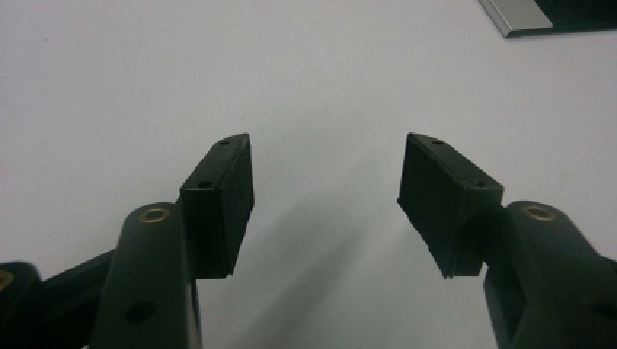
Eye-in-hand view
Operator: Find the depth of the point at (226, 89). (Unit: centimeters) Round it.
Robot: It's roughly 16 centimeters from the lens.
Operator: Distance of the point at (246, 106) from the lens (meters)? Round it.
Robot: I'd estimate 0.16 meters.
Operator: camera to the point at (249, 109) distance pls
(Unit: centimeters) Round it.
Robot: Around 16 centimeters.
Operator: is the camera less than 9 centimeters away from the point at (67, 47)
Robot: No.
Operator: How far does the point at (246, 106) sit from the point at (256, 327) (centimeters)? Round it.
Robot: Around 10 centimeters, point to point.
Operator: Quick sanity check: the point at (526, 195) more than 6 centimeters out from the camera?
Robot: Yes.
